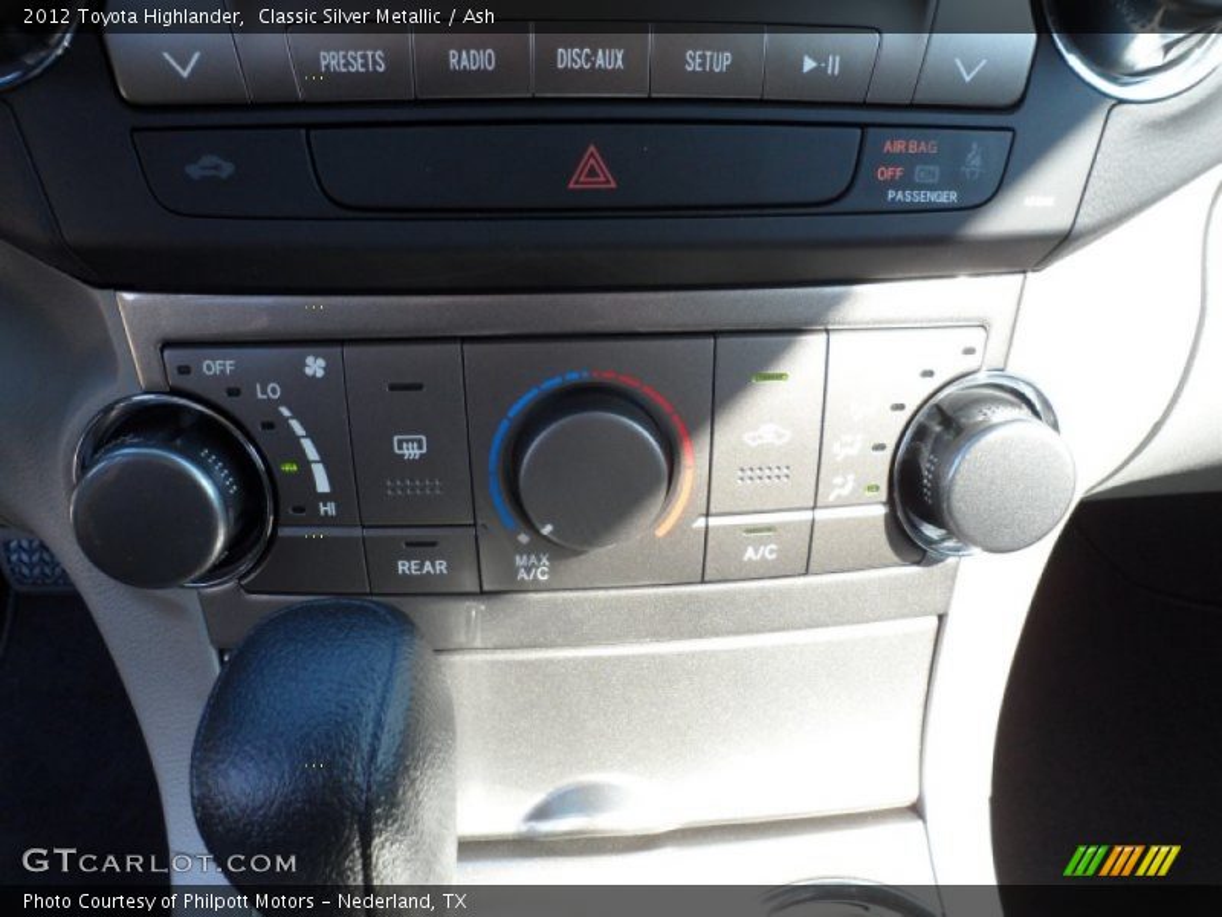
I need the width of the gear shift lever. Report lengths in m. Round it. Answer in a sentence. A gripper closing on the gear shift lever needs an opening of about 0.06 m.
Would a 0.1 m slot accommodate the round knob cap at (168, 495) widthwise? yes
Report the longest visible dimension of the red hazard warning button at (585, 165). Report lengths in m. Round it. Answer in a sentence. Tip to tip, the red hazard warning button at (585, 165) measures about 0.14 m.
